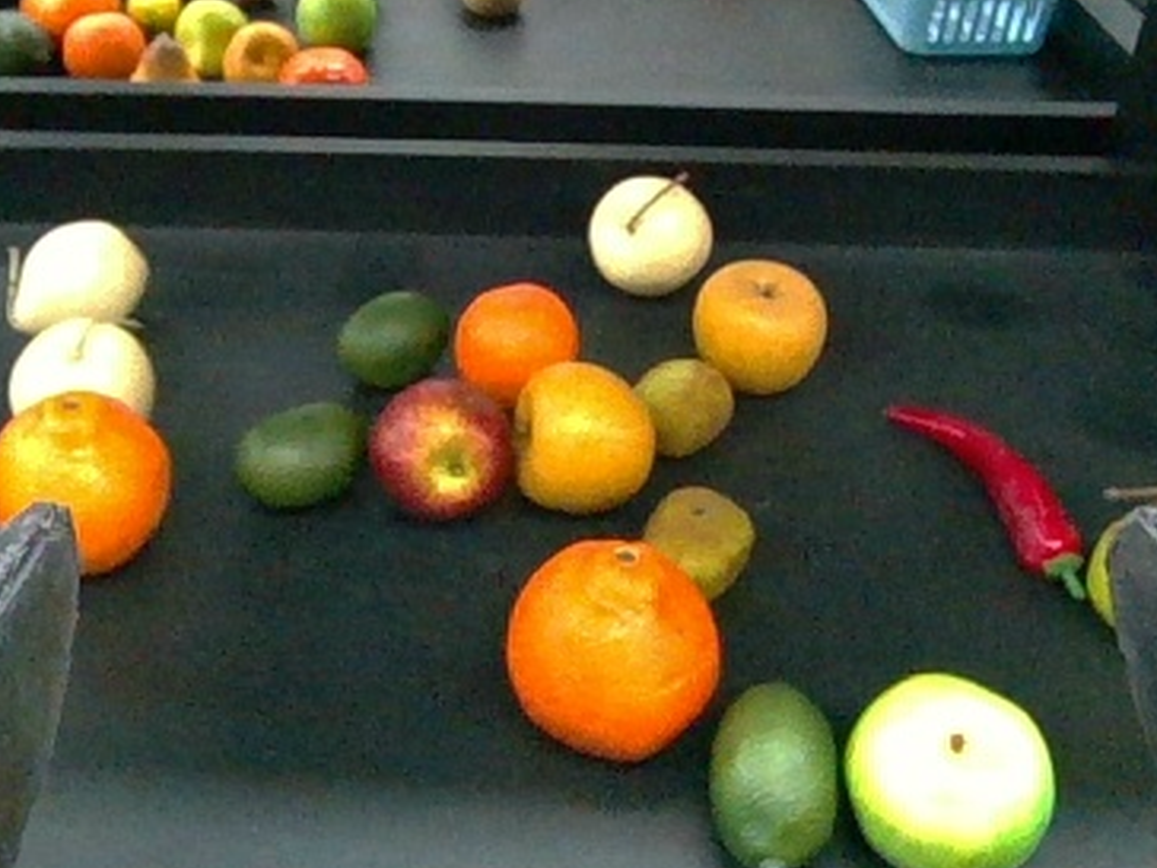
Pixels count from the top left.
Q: Which way, right or left in the camera's view, would the orange at <608, 647> move if kicked on the side turned toward the red chili at <996, 481>?
A: Left
Q: A scanner reads this picture one horizontal line at a time, beginning with the bottom line. Which of the red chili at <996, 481> or the orange at <608, 647> does it reach first?
A: The orange
Q: If the orange at <608, 647> is tapped gently on its left side as the camera sees it, so it shifts a bit, are the green apple at <948, 780> and the orange at <608, 647> further apart or closer together afterwards?
A: Closer together
Q: In a top-to-bottom list of what's in the photo, would the red chili at <996, 481> be placed after the orange at <608, 647>?
A: No
